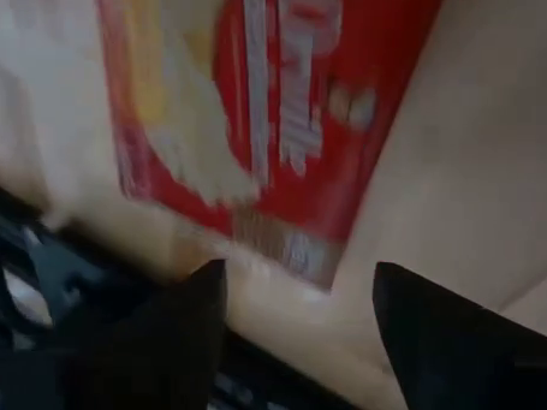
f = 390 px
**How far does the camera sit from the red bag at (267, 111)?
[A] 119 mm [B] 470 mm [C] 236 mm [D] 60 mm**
A

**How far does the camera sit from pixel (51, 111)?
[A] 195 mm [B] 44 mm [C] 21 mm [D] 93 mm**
A

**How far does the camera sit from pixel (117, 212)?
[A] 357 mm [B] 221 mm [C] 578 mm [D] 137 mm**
B

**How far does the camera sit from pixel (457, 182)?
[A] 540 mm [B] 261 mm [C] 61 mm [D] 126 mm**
D

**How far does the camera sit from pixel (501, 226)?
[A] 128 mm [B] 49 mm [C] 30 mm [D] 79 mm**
A

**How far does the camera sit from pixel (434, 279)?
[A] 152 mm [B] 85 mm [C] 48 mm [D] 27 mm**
A

